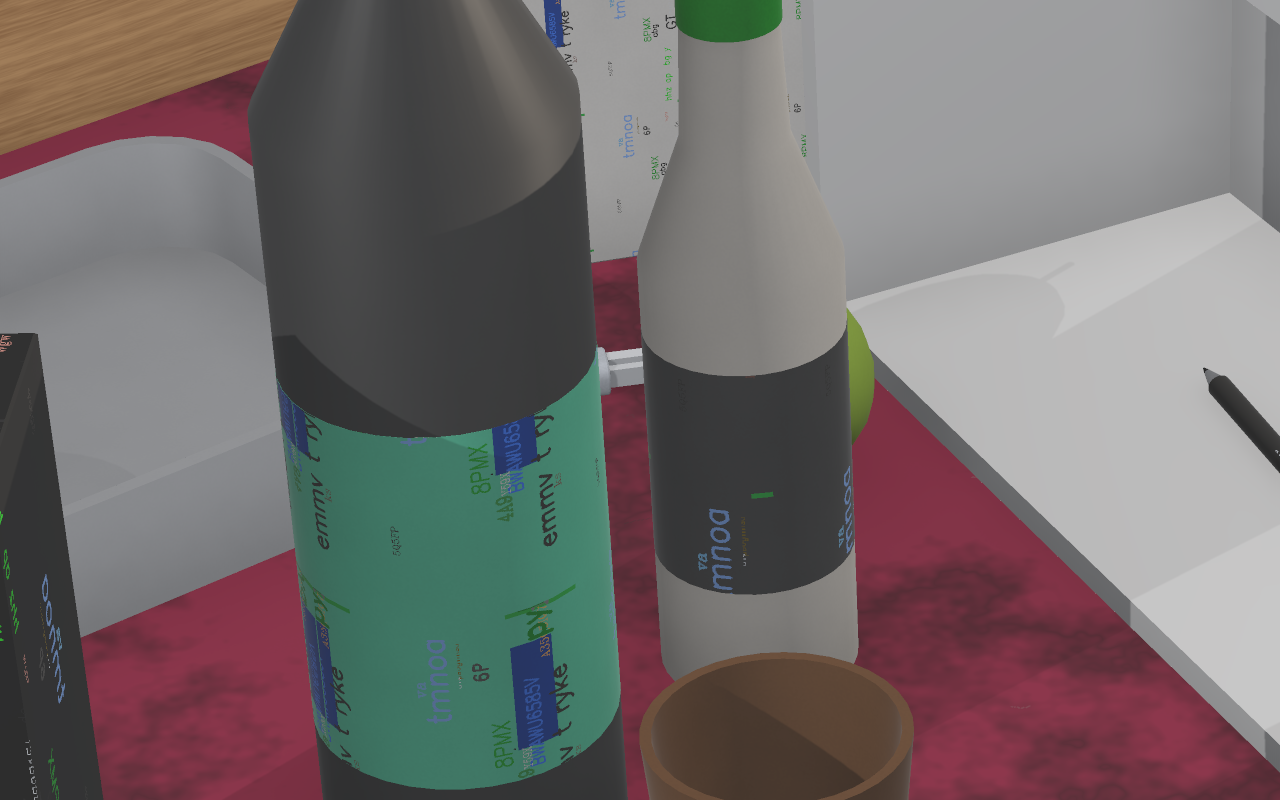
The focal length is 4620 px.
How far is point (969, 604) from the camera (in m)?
1.42
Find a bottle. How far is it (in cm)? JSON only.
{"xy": [745, 364], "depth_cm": 131.6}
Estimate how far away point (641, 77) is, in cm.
157.9
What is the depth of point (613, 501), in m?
1.48
